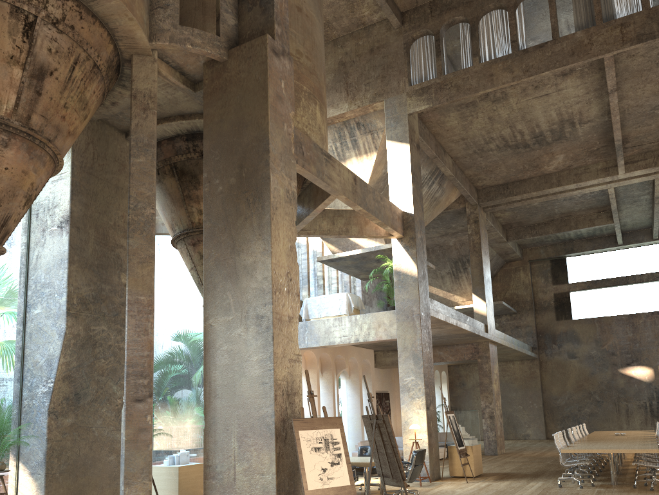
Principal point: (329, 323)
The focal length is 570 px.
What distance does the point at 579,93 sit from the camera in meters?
14.3

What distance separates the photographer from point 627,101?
48.6ft

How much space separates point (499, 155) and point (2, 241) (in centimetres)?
1491

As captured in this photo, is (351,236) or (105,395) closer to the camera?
(105,395)

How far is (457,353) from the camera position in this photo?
2003cm

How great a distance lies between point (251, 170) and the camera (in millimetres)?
7208

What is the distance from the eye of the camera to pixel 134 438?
22.0ft

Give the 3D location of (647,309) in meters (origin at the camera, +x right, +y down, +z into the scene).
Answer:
(28.50, -1.35, 50.75)

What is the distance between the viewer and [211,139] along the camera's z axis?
7614mm

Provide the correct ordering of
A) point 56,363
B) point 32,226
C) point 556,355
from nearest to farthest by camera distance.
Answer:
point 56,363 < point 32,226 < point 556,355

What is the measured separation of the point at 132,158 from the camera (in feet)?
23.7

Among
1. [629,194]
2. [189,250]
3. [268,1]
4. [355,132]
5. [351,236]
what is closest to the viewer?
[268,1]

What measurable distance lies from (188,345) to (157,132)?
1799 inches

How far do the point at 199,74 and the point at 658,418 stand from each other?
24719 mm

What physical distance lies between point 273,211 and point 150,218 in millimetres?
1582

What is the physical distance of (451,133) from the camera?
636 inches

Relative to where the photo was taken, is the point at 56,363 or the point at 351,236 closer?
the point at 56,363

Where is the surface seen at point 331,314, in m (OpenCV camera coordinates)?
(0.06, -0.27, 15.51)

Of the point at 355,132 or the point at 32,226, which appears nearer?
the point at 32,226

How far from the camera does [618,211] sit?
23.2 m

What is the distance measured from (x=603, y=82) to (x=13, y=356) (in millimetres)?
38111

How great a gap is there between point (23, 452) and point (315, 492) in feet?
16.2

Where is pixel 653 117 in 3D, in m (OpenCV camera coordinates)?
(8.99, -5.72, 15.69)
